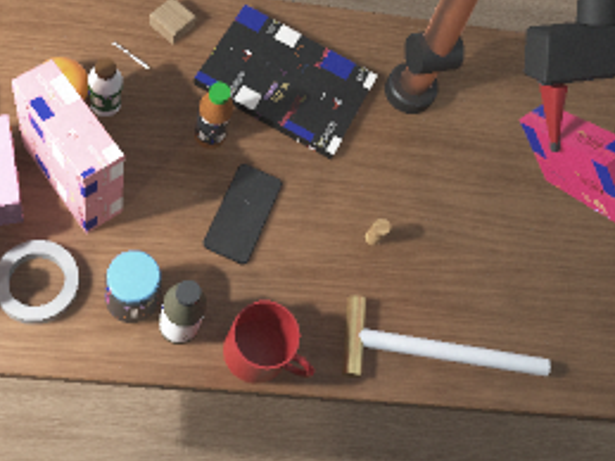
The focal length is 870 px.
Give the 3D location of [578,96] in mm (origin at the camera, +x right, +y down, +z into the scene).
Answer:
(465, -233, 1502)

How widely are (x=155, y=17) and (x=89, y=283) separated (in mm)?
440

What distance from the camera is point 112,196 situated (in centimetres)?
117.6

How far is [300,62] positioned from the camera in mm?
1388

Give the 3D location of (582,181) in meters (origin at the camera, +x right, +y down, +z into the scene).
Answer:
(0.312, -0.057, 1.001)

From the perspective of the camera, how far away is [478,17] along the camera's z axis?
2.68 meters

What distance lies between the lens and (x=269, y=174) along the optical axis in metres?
1.32

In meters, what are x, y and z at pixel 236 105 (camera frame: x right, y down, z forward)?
(-0.113, -0.197, 1.350)

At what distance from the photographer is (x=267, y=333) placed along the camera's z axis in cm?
123.5

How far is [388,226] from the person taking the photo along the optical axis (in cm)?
128.1

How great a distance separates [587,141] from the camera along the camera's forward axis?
0.96 meters

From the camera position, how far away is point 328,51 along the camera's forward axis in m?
1.41

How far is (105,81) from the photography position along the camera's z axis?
4.016ft
